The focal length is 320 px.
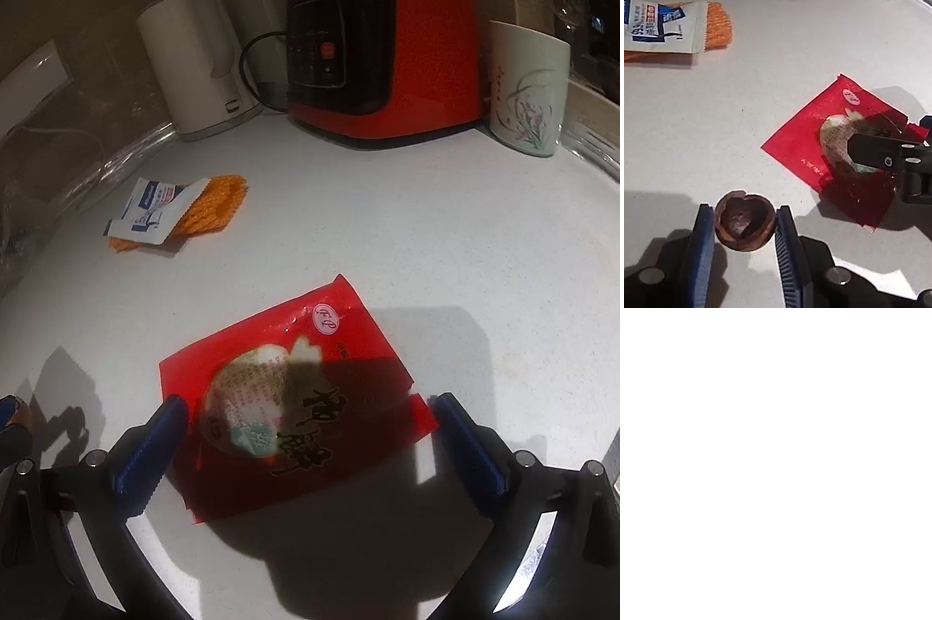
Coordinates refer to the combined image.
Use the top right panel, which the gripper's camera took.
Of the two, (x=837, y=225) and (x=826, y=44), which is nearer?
(x=837, y=225)

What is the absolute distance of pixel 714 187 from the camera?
0.18 meters

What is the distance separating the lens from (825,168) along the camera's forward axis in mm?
214

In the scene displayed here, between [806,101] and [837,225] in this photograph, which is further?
[806,101]

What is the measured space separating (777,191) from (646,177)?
3.14 inches

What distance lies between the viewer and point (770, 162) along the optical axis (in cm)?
20.6

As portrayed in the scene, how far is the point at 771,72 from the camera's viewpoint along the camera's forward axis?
0.852 feet

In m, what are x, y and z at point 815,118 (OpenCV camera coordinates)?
(0.029, -0.027, 0.239)

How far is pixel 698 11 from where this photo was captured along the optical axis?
0.802ft

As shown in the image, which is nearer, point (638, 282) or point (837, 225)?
point (638, 282)

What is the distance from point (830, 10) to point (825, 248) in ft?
1.10

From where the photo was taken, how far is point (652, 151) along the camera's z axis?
18.9cm

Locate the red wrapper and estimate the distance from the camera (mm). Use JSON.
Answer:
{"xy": [803, 136], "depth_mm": 225}

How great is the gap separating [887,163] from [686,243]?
0.11 m

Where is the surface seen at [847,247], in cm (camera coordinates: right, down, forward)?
(4.2, 5.6, 18.3)

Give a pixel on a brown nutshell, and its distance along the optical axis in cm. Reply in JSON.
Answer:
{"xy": [746, 228], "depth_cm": 12.2}

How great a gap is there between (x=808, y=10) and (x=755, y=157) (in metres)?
0.22

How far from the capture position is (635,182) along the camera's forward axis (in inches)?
6.87

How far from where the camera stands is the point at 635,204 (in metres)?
0.17
